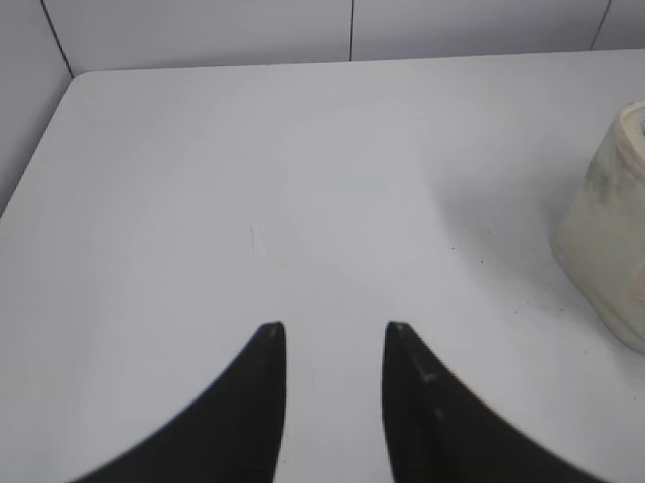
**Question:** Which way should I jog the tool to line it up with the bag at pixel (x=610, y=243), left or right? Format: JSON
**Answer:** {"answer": "right"}

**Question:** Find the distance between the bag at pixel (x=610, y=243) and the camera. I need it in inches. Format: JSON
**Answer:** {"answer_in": 14.7}

